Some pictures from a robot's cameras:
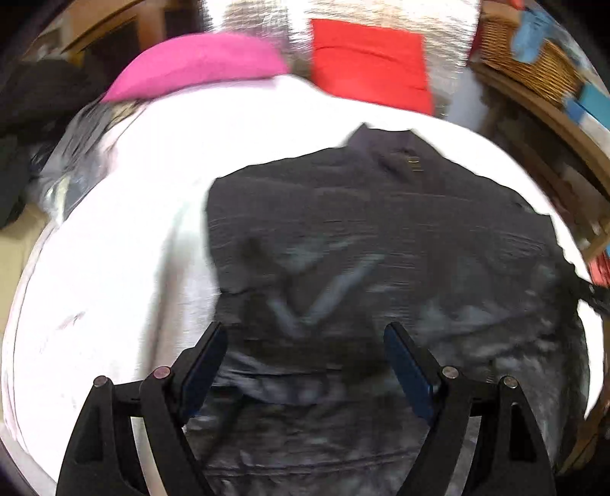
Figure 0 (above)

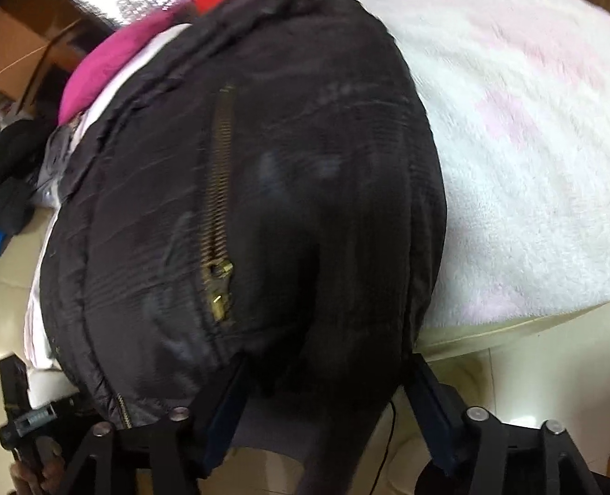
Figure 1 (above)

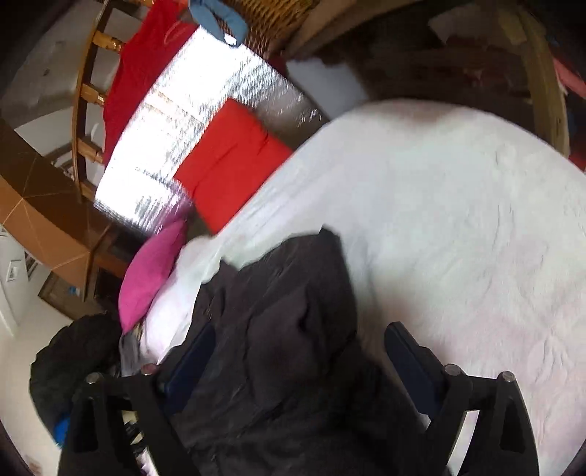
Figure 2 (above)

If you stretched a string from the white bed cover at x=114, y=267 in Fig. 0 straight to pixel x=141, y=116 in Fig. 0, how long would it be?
0.376 metres

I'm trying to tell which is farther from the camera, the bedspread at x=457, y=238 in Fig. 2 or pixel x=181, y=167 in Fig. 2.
pixel x=181, y=167 in Fig. 2

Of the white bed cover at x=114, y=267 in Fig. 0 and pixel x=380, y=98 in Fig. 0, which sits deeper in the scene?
pixel x=380, y=98 in Fig. 0

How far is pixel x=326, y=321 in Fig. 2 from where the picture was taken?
0.182 metres

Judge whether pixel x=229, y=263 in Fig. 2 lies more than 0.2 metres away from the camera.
yes

